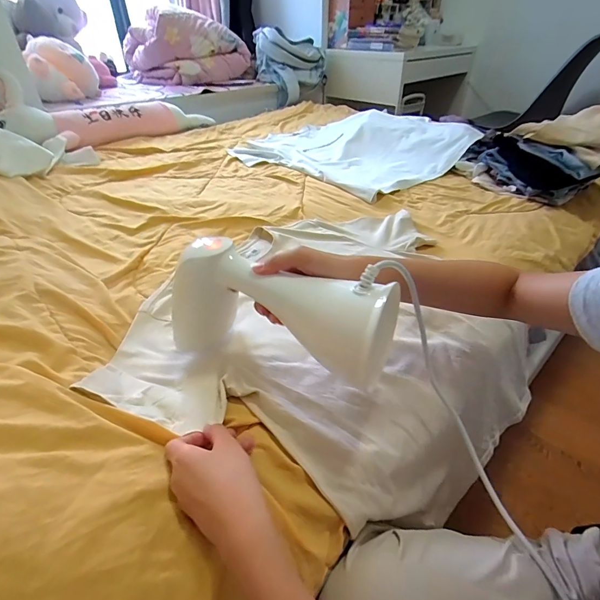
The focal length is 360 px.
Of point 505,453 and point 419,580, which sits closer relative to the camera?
point 419,580

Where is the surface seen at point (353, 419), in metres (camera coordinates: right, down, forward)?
(0.062, 0.138, 0.415)

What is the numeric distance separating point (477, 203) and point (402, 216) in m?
0.228

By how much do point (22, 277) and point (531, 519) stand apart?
105.1cm

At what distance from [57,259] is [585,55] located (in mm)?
1982

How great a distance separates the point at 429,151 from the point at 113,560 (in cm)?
116.3

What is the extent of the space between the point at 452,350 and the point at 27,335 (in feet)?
1.752

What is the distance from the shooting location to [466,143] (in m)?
1.025

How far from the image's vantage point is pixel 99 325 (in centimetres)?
48.9

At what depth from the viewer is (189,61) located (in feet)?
5.505

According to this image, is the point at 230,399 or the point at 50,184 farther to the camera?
the point at 50,184

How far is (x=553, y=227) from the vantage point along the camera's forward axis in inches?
30.92

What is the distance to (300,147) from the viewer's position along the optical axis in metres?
1.245

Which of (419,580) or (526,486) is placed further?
(526,486)

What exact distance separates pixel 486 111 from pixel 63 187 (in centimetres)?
239.8

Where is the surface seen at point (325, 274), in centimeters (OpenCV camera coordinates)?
(2.9, -2.8, 39.5)

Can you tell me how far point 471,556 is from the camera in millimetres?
368

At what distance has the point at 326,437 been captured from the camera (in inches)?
15.23

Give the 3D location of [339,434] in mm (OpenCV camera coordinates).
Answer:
(44, 148, 397)

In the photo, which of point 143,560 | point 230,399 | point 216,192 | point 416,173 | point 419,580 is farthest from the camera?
point 416,173

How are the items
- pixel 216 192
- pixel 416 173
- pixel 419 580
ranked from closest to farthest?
pixel 419 580 → pixel 216 192 → pixel 416 173

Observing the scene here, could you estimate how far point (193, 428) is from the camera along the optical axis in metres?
0.369

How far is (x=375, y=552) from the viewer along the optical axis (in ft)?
1.140
